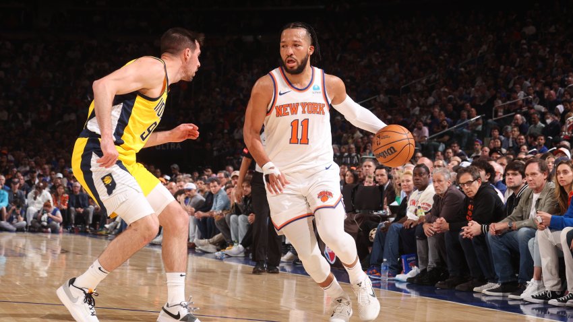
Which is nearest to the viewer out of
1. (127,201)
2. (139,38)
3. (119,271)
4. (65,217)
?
(127,201)

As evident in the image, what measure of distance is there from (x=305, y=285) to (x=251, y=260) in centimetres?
307

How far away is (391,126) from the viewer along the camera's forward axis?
4867 mm

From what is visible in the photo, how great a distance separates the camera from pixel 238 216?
10.5 metres

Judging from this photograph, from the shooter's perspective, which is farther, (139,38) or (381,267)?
(139,38)

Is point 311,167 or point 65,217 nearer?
point 311,167

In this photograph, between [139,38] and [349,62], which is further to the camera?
[139,38]

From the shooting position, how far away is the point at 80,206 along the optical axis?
54.8 ft

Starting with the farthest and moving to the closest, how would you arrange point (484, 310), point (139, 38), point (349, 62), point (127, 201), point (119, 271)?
point (139, 38)
point (349, 62)
point (119, 271)
point (484, 310)
point (127, 201)

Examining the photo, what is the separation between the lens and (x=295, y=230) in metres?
4.46

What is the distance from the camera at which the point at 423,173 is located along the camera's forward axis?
771 centimetres

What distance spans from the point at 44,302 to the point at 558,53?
14247mm

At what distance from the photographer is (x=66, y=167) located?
1991cm

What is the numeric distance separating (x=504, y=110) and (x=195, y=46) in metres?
11.5

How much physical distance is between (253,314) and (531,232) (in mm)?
3008

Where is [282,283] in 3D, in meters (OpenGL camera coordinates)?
(-0.05, -1.29, -6.84)

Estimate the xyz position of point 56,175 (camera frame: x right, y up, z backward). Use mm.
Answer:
(-6293, -397, -17797)

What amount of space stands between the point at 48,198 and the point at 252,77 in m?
10.3

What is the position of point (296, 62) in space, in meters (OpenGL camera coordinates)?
(0.07, 0.69, -4.54)

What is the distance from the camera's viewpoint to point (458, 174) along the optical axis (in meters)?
6.91

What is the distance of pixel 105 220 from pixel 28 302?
1180 cm

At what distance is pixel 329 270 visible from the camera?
177 inches

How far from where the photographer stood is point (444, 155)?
13.3 metres
